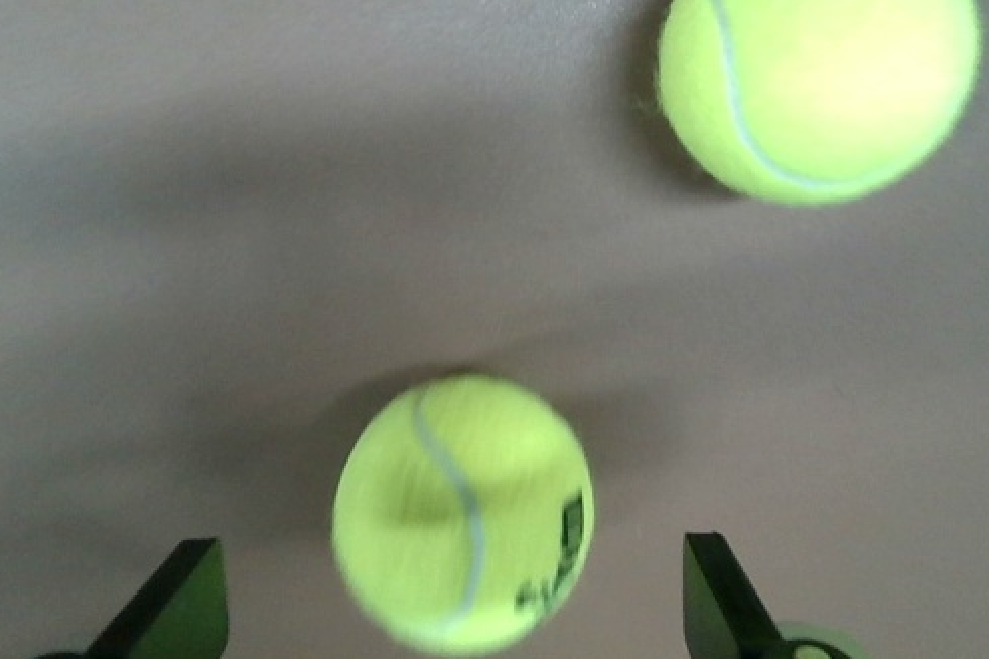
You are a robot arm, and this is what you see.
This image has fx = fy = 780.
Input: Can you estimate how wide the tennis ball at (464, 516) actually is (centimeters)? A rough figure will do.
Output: 7 centimeters.
